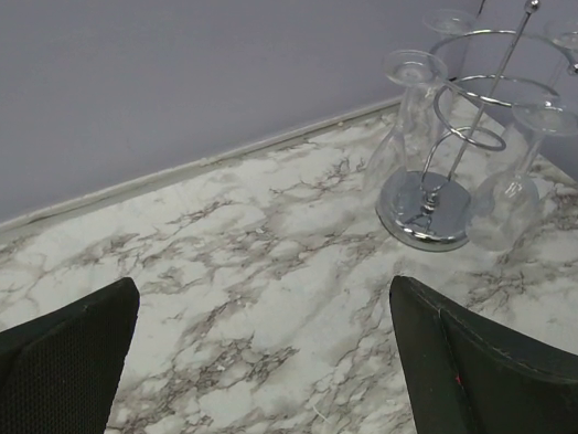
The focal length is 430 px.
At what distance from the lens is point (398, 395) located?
47.0 cm

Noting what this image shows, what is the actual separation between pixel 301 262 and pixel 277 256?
3.4cm

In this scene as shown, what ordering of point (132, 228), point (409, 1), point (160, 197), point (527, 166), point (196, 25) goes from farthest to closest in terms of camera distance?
point (409, 1)
point (160, 197)
point (132, 228)
point (196, 25)
point (527, 166)

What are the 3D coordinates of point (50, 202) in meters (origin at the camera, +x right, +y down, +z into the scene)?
(-0.353, -0.021, 0.632)

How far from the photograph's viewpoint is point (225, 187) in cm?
67.1

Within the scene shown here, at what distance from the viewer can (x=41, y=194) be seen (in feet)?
2.02

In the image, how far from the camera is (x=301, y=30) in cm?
65.2

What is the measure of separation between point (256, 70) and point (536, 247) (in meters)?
0.48

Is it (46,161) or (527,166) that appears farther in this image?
(46,161)

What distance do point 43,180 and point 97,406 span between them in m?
0.58

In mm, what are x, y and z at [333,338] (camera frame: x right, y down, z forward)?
(53, 145, 512)

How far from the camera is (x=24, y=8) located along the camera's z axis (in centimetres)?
45.6

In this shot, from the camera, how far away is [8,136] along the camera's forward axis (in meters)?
0.54

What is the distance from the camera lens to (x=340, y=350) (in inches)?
19.80

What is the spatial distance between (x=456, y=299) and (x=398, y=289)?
0.46 m

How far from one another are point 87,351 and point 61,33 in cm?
49.8

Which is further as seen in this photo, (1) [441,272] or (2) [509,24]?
(2) [509,24]

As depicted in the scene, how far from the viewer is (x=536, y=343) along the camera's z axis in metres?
0.09

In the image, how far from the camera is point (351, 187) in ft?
2.24

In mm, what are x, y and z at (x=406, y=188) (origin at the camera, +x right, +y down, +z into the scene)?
(175, -42, 649)

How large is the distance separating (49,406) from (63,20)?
512 millimetres

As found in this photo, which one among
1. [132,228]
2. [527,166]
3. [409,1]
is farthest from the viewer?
[409,1]
